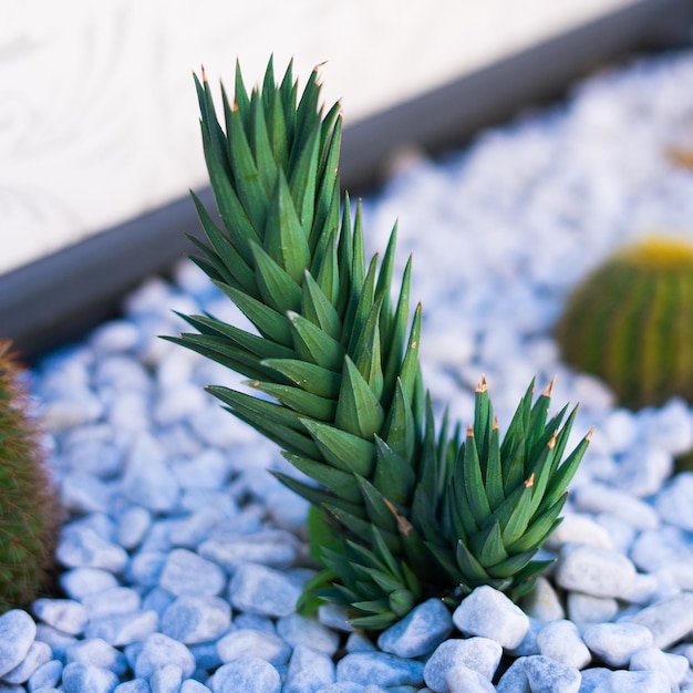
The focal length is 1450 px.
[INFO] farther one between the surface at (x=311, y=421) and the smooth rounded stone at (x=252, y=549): the smooth rounded stone at (x=252, y=549)
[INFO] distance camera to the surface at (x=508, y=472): 48 cm
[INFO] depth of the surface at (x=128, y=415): 65 cm
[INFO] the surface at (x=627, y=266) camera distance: 67 cm
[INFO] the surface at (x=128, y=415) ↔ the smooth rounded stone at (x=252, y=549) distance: 13 cm
